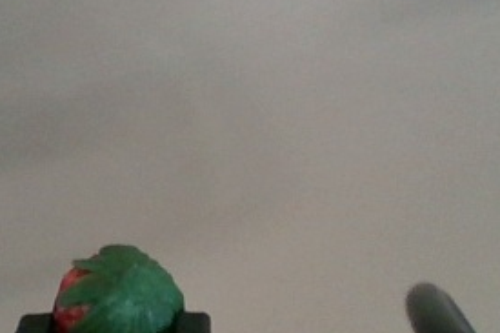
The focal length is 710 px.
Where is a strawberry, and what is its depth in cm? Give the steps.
Location: (117, 301)
Endpoints: (53, 310), (173, 332)
Apparent size = √((173 − 53)² + (332 − 310)²) = 122 px
Actual size ≈ 2.6 cm
Distance = focal length × actual size / apparent size = 710 × 2.6 / 122 = 15.1 cm
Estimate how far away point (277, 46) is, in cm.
34.0
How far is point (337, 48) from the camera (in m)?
0.341
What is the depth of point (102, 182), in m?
0.370
